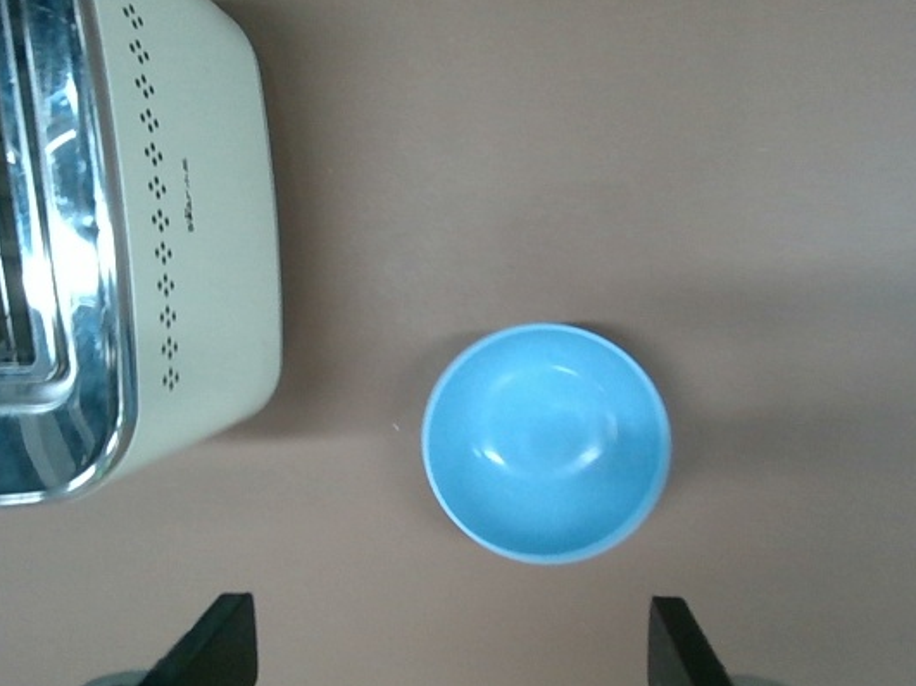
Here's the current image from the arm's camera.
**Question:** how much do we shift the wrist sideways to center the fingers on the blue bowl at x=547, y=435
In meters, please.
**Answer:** My estimate is 0.042 meters right.

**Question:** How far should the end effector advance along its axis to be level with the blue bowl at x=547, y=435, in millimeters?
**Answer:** 240 millimeters or so.

